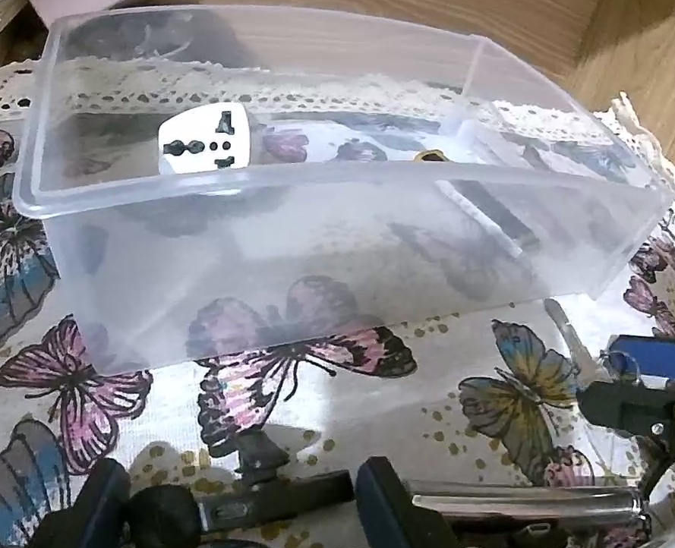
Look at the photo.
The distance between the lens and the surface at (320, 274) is 13.4 cm.
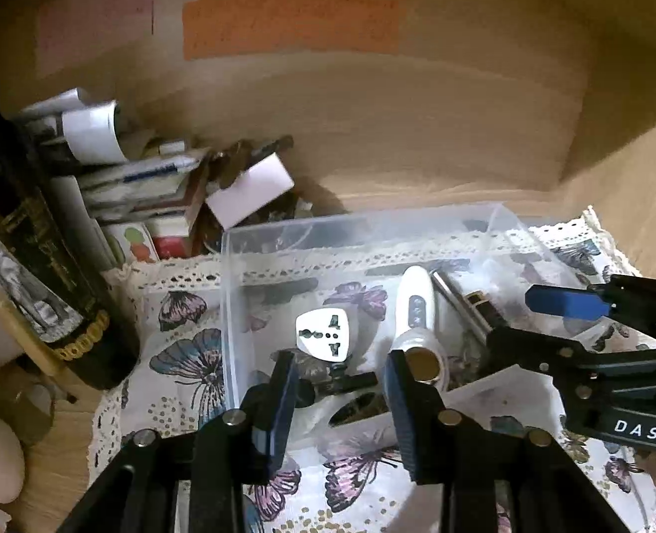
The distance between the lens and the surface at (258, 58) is 23.3 cm.
